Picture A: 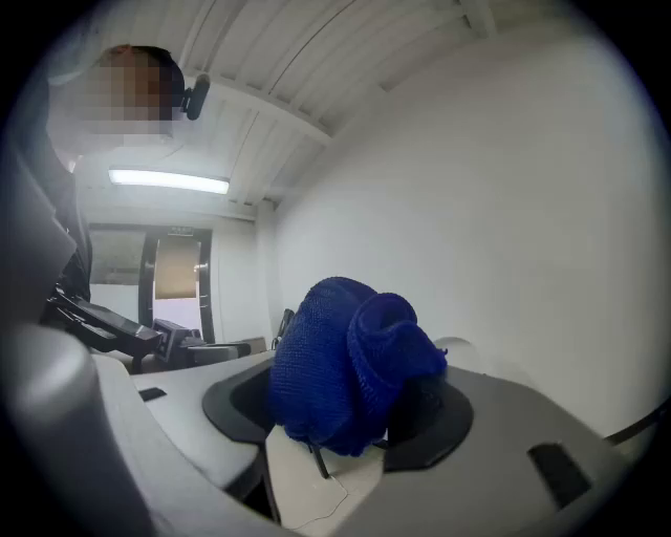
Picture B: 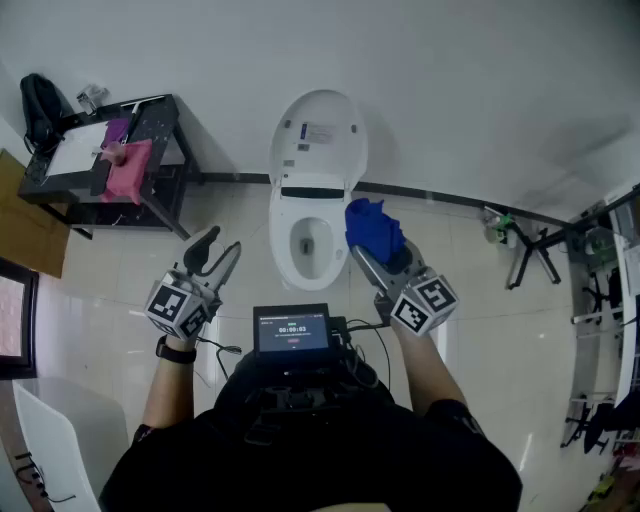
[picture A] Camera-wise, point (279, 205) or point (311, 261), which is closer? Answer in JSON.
{"estimate": "point (311, 261)"}
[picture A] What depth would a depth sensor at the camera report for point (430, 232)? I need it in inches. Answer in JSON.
{"estimate_in": 28.8}
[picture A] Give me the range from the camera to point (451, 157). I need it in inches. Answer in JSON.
{"estimate_in": 25.4}
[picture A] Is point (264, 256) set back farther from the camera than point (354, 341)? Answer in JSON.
{"estimate": true}
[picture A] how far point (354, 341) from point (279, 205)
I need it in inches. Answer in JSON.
{"estimate_in": 92.6}
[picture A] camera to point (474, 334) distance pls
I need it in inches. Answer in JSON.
{"estimate_in": 21.0}
